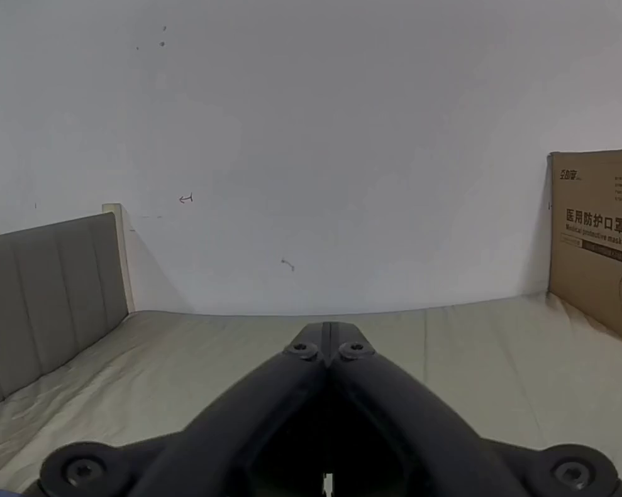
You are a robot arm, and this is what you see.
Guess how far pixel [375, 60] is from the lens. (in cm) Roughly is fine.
~100 cm

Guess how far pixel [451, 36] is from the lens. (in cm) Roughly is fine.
~95 cm

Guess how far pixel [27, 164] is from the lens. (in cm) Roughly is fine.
~116 cm

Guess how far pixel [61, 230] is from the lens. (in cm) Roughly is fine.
~85 cm

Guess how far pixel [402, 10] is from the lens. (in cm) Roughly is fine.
~95 cm

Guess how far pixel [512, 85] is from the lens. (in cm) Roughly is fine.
~97 cm

